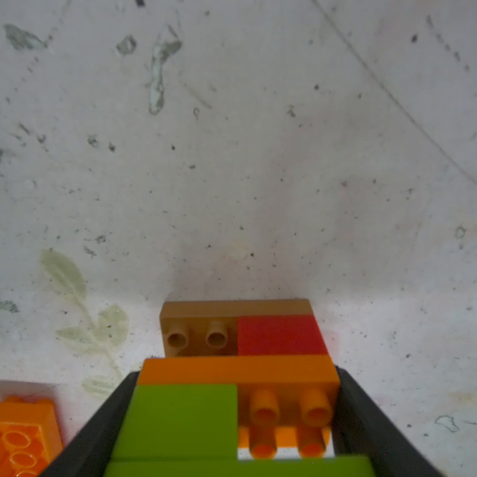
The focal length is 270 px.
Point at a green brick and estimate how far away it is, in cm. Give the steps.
Location: (180, 419)
Opposite edges: (123, 422), (237, 421)
Span in pixels = √((237 - 123)² + (422 - 421)²) = 114 px
Real span ≈ 3.1 cm
Distance = focal length × real span / span in pixels = 270 × 3.1 / 114 = 7.3 cm
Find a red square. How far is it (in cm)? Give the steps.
Location: (268, 335)
Opposite edges: (237, 335), (320, 334)
Span in pixels = √((320 - 237)² + (335 - 334)²) = 83 px
Real span ≈ 3.3 cm
Distance = focal length × real span / span in pixels = 270 × 3.3 / 83 = 10.7 cm
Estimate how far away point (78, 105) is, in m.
0.087
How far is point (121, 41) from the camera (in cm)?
8.1
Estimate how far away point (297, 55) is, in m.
0.083
